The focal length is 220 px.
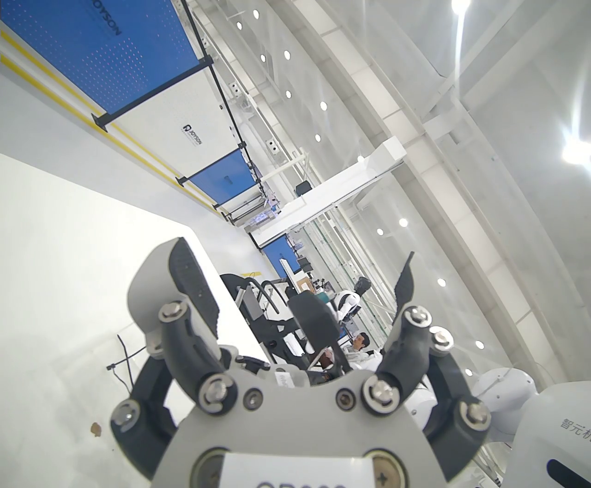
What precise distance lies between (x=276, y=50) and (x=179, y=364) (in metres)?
6.751

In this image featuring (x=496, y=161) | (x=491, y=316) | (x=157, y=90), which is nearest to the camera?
(x=157, y=90)

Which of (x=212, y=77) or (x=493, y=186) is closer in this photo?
(x=212, y=77)

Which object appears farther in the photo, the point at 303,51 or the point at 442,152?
the point at 303,51

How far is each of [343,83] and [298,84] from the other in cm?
116.7

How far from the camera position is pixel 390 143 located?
13.382 ft

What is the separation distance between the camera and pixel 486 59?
2.659 metres

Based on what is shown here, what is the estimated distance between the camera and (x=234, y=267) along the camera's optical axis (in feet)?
11.004

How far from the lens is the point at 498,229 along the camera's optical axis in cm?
377.4

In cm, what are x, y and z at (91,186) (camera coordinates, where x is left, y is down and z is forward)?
(133.7, -36.4, 133.5)

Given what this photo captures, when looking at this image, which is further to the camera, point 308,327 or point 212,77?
point 212,77

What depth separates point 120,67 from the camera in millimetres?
1528

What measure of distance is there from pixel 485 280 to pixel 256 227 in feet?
15.718

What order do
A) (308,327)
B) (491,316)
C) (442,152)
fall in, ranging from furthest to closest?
(491,316)
(442,152)
(308,327)

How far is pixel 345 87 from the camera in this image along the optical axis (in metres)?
4.632

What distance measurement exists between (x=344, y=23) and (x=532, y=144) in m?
4.045

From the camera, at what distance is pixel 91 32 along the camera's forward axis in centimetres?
123.0

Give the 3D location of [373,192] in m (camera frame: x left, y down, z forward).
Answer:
(-1.832, -1.307, 5.537)

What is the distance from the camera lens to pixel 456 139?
3674 mm

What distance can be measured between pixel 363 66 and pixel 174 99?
12.747 ft

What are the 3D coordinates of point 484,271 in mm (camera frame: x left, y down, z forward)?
(-3351, 510, 3888)

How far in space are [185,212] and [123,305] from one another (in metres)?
2.769

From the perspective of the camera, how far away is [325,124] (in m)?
5.280
